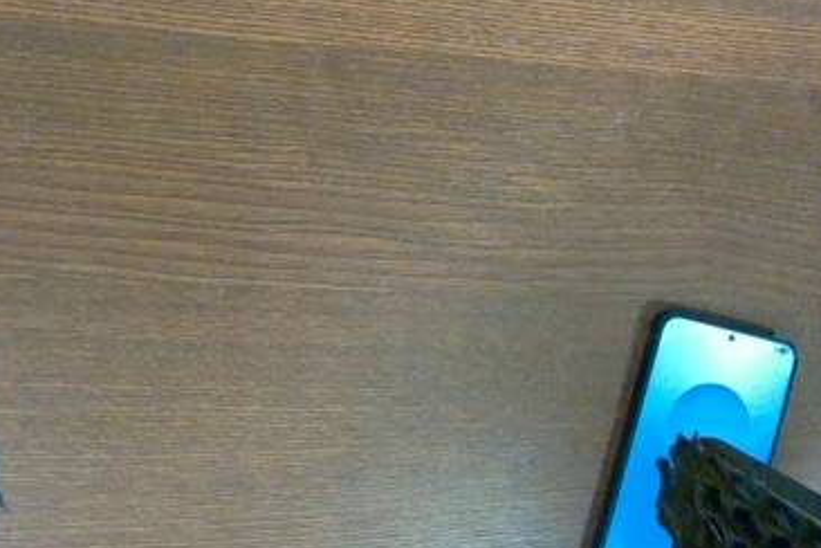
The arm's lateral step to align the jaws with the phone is 17.8 centimeters right.
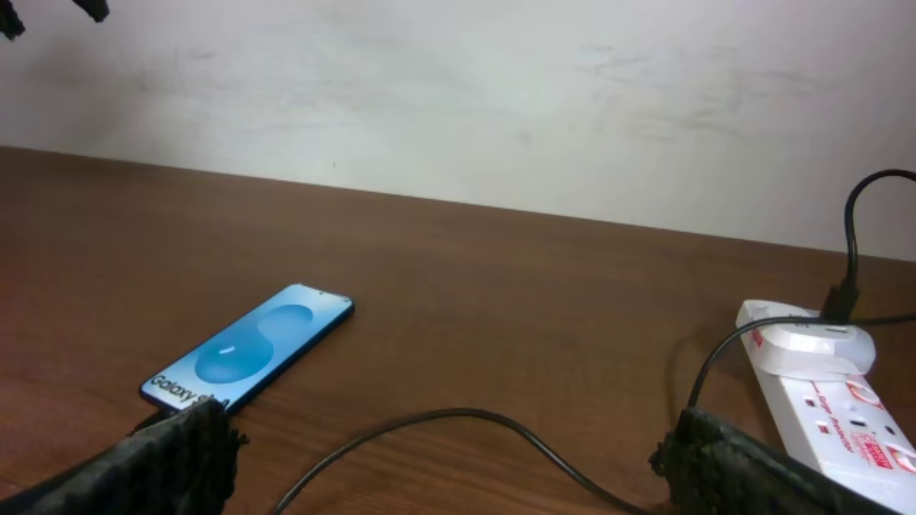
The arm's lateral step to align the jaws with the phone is 16.2 centimeters left.
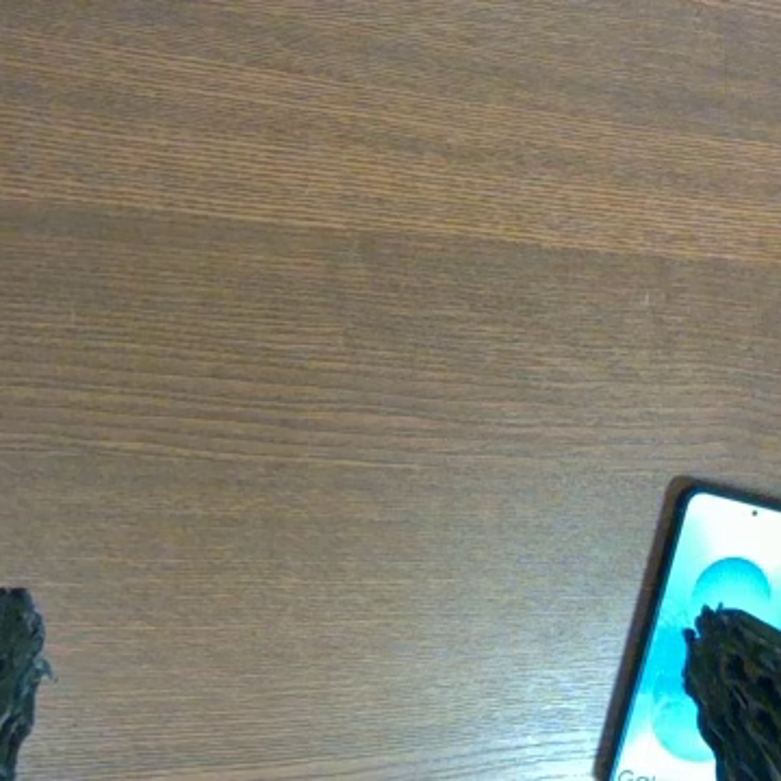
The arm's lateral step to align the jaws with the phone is 17.8 centimeters right.
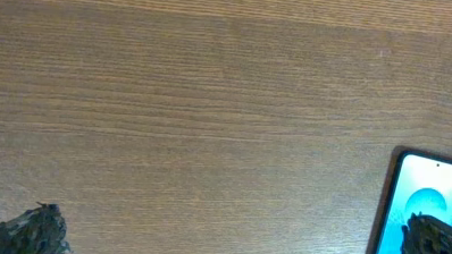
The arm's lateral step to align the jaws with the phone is 17.8 centimeters right.
